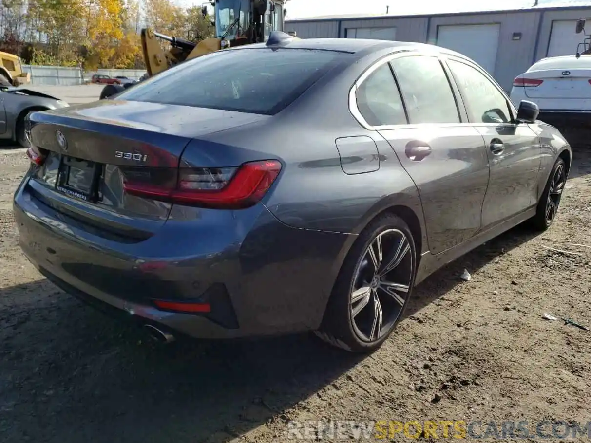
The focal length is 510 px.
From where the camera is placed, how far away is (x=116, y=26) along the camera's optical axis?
2050 inches

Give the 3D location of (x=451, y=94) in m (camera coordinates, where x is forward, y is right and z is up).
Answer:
(3.37, 1.03, 0.84)

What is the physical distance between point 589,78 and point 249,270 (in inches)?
332

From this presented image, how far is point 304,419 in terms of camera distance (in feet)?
7.44

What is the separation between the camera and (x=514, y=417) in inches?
92.0

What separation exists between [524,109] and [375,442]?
2.98 metres

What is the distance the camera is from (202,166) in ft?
6.51

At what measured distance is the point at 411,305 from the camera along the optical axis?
11.2ft

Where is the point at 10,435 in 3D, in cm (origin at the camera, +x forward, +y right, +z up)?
(209, -116, -88)

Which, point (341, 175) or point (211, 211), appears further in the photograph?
point (341, 175)

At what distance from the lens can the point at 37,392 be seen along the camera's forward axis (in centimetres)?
235

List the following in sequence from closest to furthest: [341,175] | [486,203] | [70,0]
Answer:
1. [341,175]
2. [486,203]
3. [70,0]

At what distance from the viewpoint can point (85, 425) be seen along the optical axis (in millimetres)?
2158

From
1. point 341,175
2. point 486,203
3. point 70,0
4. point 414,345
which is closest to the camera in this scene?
point 341,175

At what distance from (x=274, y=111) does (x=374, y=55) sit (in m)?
0.86

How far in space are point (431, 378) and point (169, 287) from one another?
4.73ft

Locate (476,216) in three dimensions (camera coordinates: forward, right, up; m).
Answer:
(3.45, 1.22, 0.03)

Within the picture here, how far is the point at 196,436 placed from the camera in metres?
2.13

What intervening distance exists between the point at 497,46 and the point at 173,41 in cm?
1968

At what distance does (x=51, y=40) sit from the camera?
4685 cm

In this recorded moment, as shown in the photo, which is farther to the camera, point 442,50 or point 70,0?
point 70,0

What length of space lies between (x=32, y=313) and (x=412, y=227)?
2.30 metres

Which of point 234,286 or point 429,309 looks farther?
point 429,309
